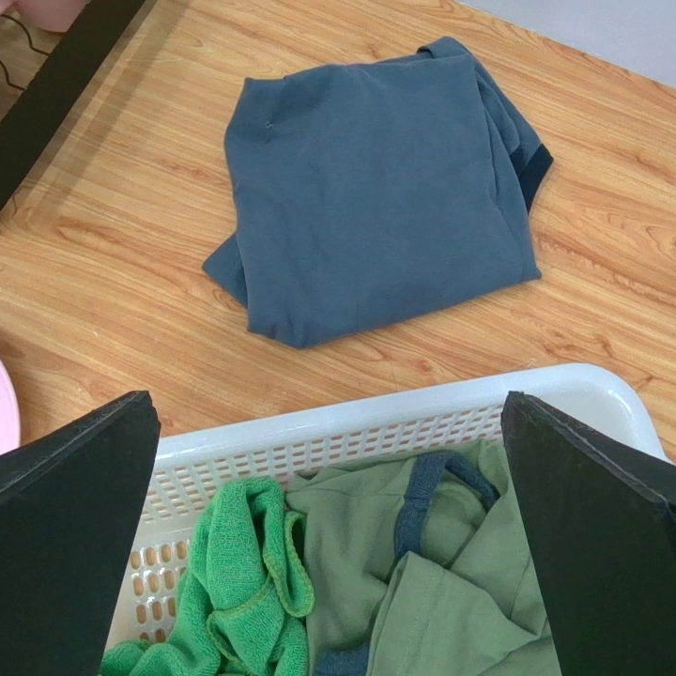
1. which way from the jaws is the blue garment at 389,158 in the image, right or left? Return JSON.
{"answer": "right"}
2. Does the white basket at 447,414 have to be shifted right or left in the frame to come in line with the gripper? Return JSON.
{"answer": "left"}
3. For the blue garment at 389,158 to reach the white basket at 447,414, which vertical direction in the image does it need to move? Return JSON.
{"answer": "down"}
